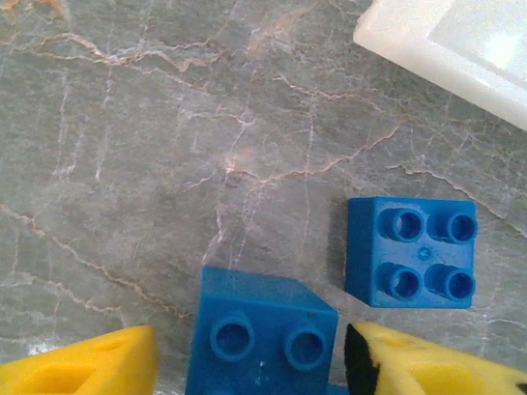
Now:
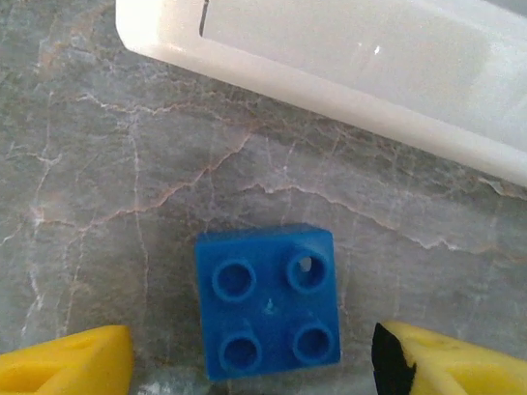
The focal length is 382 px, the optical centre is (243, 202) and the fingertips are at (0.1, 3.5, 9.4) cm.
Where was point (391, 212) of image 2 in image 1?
[501, 204]
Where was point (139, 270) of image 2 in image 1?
[301, 221]
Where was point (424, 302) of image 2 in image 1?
[520, 282]
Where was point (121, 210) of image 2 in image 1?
[294, 170]
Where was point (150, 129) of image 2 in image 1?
[325, 110]
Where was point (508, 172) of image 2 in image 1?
out of view
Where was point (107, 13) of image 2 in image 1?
[305, 16]
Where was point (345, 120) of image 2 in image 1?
[510, 119]
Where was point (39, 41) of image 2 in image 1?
[251, 30]
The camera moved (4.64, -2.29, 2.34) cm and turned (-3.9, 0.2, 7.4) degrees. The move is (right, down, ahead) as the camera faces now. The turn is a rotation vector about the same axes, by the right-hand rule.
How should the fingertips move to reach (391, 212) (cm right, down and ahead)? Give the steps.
In image 1: (501, 204)
Lens distortion: small
Without the rotation = (501, 204) rotated by (3.9, -0.2, -7.4) degrees = (497, 145)
Disparity in x = 497 - 391 = 106 px
Pixels from centre = 497 - 243 = 254 px
Depth = (focal length * move right - pixels from centre * move ahead) / disparity = (382 * 4.64 - 254 * 2.34) / 106 = (1772.48 - 594.36) / 106 = 1178.12 / 106 = 11.1 cm
Right of the camera = (x - centre x) * depth / focal length = (391 - 243) * 11.1 / 382 = 4.3 cm
Down from the camera = (y - centre y) * depth / focal length = (212 - 202) * 11.1 / 382 = 0.3 cm
From the fingertips = (right, down, depth) - fingertips = (4.3, 0.3, 11.1) - (0.1, 3.5, 9.4) = (4.2, -3.2, 1.7) cm
Would the fingertips close on that exact spot? no
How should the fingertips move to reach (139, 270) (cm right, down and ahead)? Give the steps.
In image 1: (301, 221)
Lens distortion: small
Without the rotation = (301, 221) rotated by (3.9, -0.2, -7.4) degrees = (300, 188)
Disparity in x = 300 - 139 = 161 px
Pixels from centre = 300 - 243 = 57 px
Depth = (focal length * move right - pixels from centre * move ahead) / disparity = (382 * 4.64 - 57 * 2.34) / 161 = (1772.48 - 133.38) / 161 = 1639.1 / 161 = 10.2 cm
Right of the camera = (x - centre x) * depth / focal length = (139 - 243) * 10.2 / 382 = -2.8 cm
Down from the camera = (y - centre y) * depth / focal length = (270 - 202) * 10.2 / 382 = 1.8 cm
From the fingertips = (right, down, depth) - fingertips = (-2.8, 1.8, 10.2) - (0.1, 3.5, 9.4) = (-2.9, -1.7, 0.8) cm
Would the fingertips close on that exact spot? maybe
